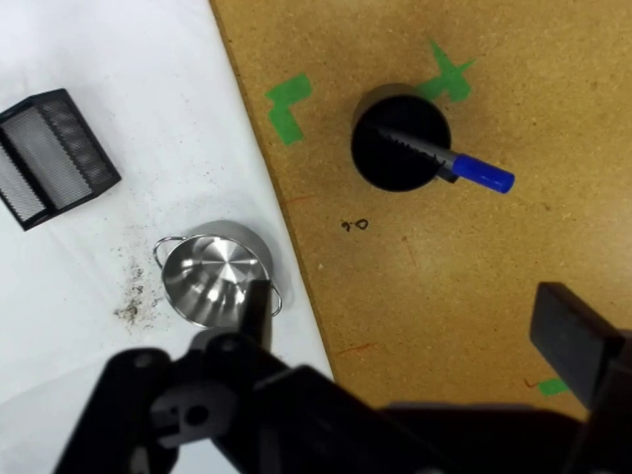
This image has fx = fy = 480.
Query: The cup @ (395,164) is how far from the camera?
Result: I'd estimate 17.0 inches.
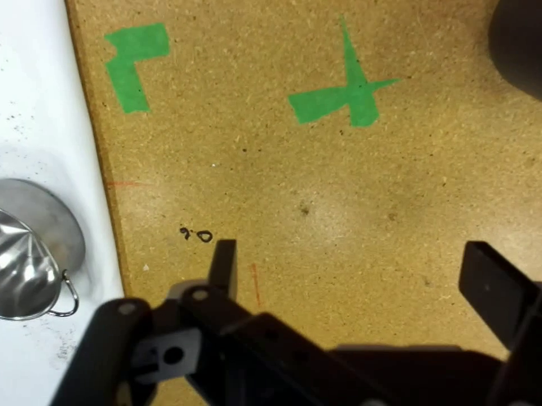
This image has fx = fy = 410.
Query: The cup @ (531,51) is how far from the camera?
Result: I'd estimate 8.5 inches.
